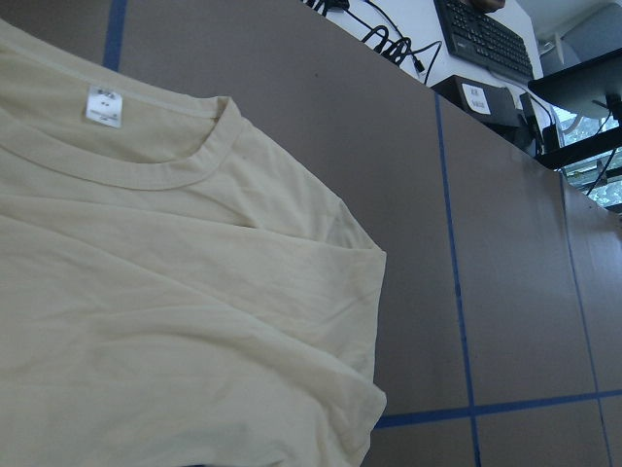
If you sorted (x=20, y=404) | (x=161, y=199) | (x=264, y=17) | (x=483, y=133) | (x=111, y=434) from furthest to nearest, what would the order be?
1. (x=483, y=133)
2. (x=264, y=17)
3. (x=161, y=199)
4. (x=111, y=434)
5. (x=20, y=404)

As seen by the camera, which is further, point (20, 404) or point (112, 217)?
point (112, 217)

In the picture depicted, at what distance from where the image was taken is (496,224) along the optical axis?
2.069ft

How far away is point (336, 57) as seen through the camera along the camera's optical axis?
47.0cm

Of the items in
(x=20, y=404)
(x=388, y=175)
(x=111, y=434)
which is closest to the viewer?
(x=20, y=404)

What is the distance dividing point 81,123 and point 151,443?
19.2 centimetres

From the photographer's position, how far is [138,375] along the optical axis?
10.29 inches

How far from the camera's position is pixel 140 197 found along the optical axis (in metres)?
0.291

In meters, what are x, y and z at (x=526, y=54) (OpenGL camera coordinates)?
(0.574, 0.484, -1.206)

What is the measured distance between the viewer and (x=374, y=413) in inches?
14.16

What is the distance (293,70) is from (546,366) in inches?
20.82

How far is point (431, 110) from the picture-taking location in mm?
582

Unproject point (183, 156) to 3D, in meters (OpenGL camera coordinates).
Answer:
(-0.090, 0.056, -0.317)

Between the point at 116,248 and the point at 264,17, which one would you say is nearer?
the point at 116,248

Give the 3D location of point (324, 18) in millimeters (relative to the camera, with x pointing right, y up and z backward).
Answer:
(13, 227, -472)

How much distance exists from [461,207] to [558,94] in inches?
15.84

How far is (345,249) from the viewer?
40.5 centimetres

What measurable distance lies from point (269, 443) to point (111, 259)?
6.07 inches

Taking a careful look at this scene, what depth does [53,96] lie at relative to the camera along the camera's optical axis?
26.7 centimetres

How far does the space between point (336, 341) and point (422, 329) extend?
0.128 meters

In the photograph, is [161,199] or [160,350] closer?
[160,350]

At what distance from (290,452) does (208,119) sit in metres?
0.247

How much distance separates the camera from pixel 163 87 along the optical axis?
320 mm
